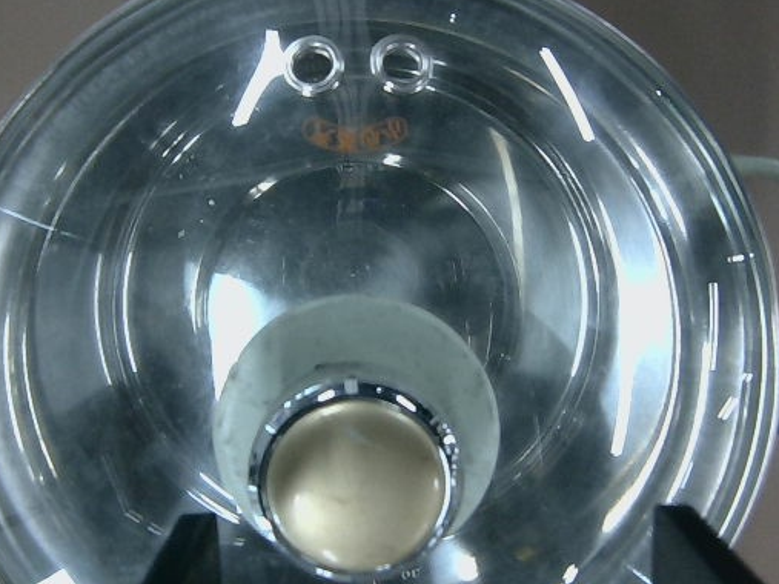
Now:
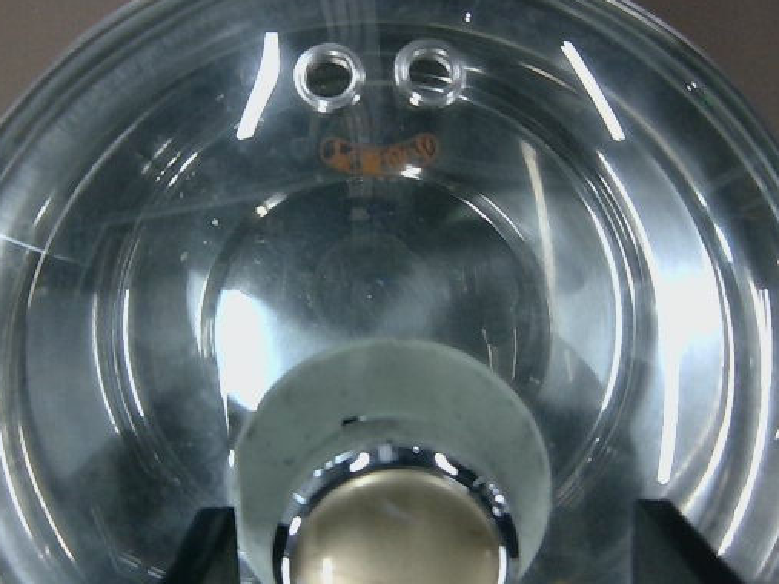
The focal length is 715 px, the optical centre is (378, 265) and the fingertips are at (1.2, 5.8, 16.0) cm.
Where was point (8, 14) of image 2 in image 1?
[26, 4]
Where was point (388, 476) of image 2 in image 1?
[352, 406]
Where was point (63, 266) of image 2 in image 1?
[70, 240]
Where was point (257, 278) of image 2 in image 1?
[249, 256]
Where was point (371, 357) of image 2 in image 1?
[342, 310]
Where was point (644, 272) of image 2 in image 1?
[608, 260]
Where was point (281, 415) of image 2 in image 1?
[261, 360]
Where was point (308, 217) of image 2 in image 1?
[297, 200]
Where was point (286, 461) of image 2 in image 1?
[264, 402]
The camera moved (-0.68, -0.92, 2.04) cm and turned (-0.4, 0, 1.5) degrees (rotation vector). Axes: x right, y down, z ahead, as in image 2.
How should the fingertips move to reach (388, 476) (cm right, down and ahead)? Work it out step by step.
Same point in image 1: (352, 406)
Lens distortion: small
Corrected for the turn = (352, 406) rotated by (0.4, 0, -1.5) degrees = (356, 401)
Parallax in y = 401 - 476 = -75 px
Pixels from centre = 401 - 265 = 136 px
Depth = (focal length * move down - pixels from centre * move ahead) / parallax = (715 * (-0.92) - 136 * 2.04) / (-75) = (-657.8 - 277.44) / (-75) = -935.24 / (-75) = 12.5 cm
Right of the camera = (x - centre x) * depth / focal length = (388 - 378) * 12.5 / 715 = 0.2 cm
Down from the camera = (y - centre y) * depth / focal length = (476 - 265) * 12.5 / 715 = 3.7 cm
From the fingertips = (right, down, depth) - fingertips = (0.2, 3.7, 12.5) - (1.2, 5.8, 16.0) = (-1.0, -2.1, -3.5) cm
Between the fingers? no
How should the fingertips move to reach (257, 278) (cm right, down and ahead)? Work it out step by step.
Same point in image 1: (249, 256)
Lens distortion: small
Corrected for the turn = (249, 256) rotated by (0.4, 0, -1.5) degrees = (249, 254)
Parallax in y = 254 - 278 = -24 px
Pixels from centre = 254 - 265 = -11 px
Depth = (focal length * move down - pixels from centre * move ahead) / parallax = (715 * (-0.92) - (-11) * 2.04) / (-24) = (-657.8 - (-22.44)) / (-24) = -635.36 / (-24) = 26.5 cm
Right of the camera = (x - centre x) * depth / focal length = (257 - 378) * 26.5 / 715 = -4.5 cm
Down from the camera = (y - centre y) * depth / focal length = (278 - 265) * 26.5 / 715 = 0.5 cm
From the fingertips = (right, down, depth) - fingertips = (-4.5, 0.5, 26.5) - (1.2, 5.8, 16.0) = (-5.7, -5.3, 10.5) cm
Between the fingers? no
